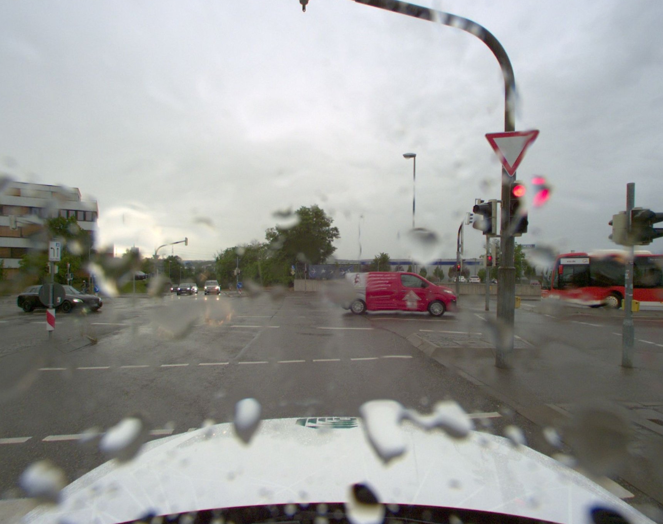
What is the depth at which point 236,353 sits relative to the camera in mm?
7524

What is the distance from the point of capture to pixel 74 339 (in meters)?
8.77

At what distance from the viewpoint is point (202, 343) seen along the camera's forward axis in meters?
9.09

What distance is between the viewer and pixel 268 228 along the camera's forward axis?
192 ft

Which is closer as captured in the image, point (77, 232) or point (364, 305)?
point (364, 305)

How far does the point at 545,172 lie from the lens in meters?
6.26

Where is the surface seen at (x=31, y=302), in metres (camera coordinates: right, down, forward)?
(-6.99, 0.94, 8.46)

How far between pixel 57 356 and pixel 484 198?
9899 millimetres

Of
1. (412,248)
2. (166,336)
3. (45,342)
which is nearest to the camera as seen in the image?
(45,342)

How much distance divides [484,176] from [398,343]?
12.8ft

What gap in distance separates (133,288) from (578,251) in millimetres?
58972

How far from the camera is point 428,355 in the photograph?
280 inches

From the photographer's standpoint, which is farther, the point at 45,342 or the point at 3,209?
the point at 3,209

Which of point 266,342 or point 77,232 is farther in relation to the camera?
point 77,232

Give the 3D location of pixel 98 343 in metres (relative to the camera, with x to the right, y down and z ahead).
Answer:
(-5.81, 2.00, 9.03)

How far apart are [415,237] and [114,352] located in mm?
15621

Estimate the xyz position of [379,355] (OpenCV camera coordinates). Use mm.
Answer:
(926, 1800, 7197)

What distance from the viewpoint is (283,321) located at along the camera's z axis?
13.5 metres

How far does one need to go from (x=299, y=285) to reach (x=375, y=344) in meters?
38.4

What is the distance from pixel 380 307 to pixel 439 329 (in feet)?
15.8

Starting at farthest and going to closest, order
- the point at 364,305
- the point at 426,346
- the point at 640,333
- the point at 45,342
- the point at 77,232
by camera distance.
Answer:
the point at 77,232 → the point at 364,305 → the point at 45,342 → the point at 426,346 → the point at 640,333

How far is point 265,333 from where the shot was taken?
34.4 feet

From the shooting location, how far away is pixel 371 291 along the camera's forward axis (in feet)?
52.6
